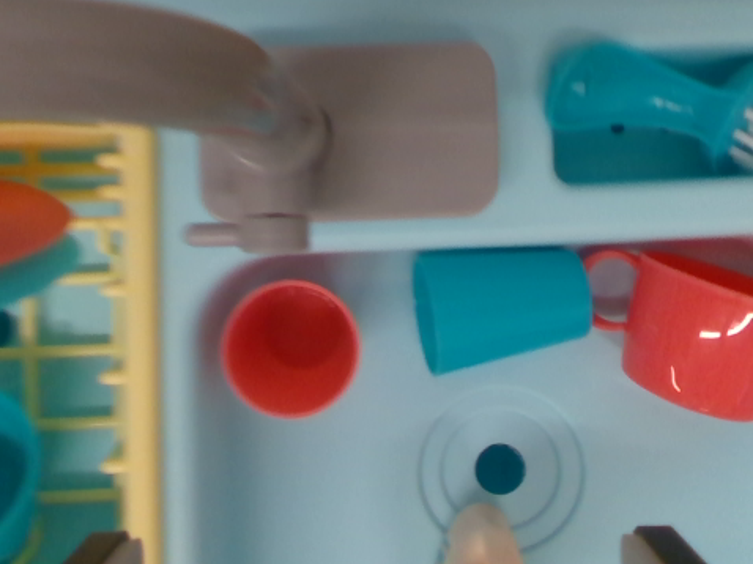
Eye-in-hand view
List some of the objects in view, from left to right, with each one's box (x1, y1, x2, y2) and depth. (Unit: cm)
red cup: [221, 280, 359, 419], 33.8 cm
teal cup: [413, 247, 592, 375], 30.9 cm

